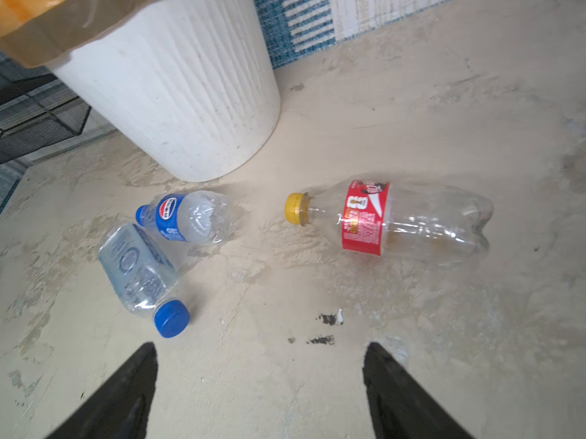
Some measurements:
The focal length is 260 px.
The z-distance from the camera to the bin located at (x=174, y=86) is 25 cm.
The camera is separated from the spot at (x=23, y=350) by 33 cm.
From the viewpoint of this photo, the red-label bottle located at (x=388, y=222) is 21 cm away.
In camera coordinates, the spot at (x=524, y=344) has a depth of 21 cm.
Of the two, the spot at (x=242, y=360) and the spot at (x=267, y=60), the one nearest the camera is the spot at (x=242, y=360).
